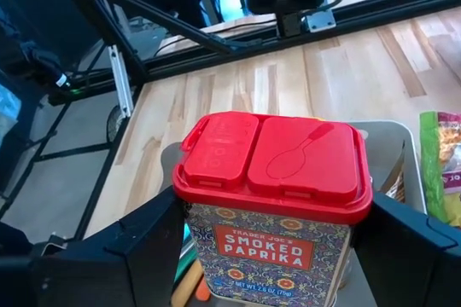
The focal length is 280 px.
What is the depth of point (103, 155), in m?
1.960
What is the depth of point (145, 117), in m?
0.581
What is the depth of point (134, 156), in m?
0.518
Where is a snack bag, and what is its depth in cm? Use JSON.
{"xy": [456, 136], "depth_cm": 26.5}
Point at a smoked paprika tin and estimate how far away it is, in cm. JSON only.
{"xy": [272, 176], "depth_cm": 8.3}
